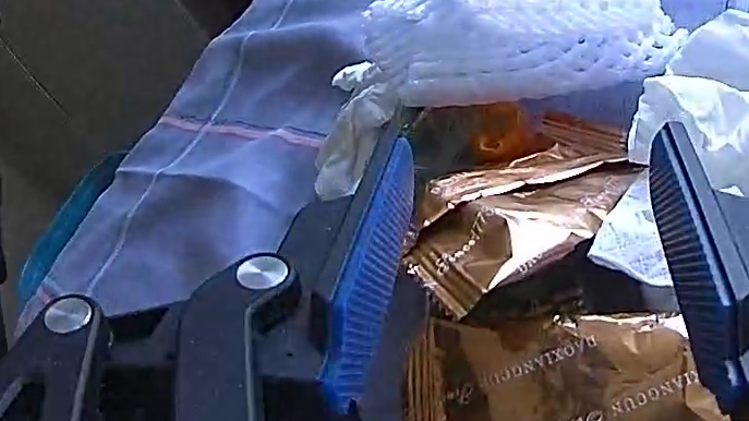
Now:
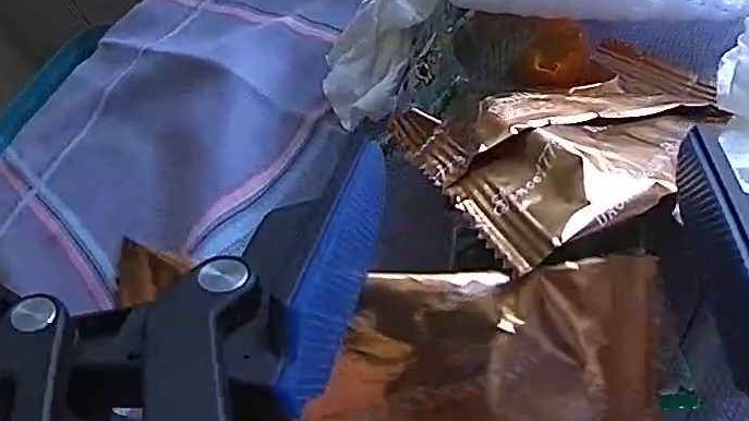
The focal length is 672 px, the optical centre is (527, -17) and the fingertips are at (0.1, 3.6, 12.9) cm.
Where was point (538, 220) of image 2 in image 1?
[471, 275]
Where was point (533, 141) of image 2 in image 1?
[468, 211]
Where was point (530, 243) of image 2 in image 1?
[466, 294]
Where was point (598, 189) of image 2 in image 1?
[521, 244]
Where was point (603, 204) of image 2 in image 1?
[524, 256]
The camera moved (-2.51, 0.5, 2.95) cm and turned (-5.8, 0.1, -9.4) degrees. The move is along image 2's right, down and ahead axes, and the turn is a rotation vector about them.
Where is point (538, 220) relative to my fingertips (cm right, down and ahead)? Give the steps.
In image 1: (471, 275)
Lens distortion: too large to triangulate
Depth by eye: about 12.3 cm
Right of the camera: about 0.2 cm
Down from the camera: about 4.5 cm
From the fingertips = (right, down, depth) - fingertips = (0.2, 4.5, 12.3) - (0.1, 3.6, 12.9) = (0.1, 0.9, -0.6) cm
Would the fingertips close on that exact spot? yes
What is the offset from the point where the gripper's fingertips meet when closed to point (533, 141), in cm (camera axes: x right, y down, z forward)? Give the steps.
In image 1: (468, 211)
Lens distortion: small
With the camera's turn undone = (468, 211) rotated by (5.8, -0.1, 9.4) degrees = (438, 125)
Disparity in x = 438 - 533 = -95 px
Pixels from centre = 438 - 527 = -89 px
Depth = (focal length * move right - pixels from centre * move ahead) / disparity = (672 * (-2.51) - (-89) * 2.95) / (-95) = (-1686.72 - (-262.55)) / (-95) = -1424.17 / (-95) = 15.0 cm
Right of the camera = (x - centre x) * depth / focal length = (533 - 527) * 15.0 / 672 = 0.1 cm
Down from the camera = (y - centre y) * depth / focal length = (141 - (-17)) * 15.0 / 672 = 3.5 cm
From the fingertips = (right, down, depth) - fingertips = (0.1, 3.5, 15.0) - (0.1, 3.6, 12.9) = (0.0, -0.1, 2.1) cm
Would the fingertips close on that exact spot? no
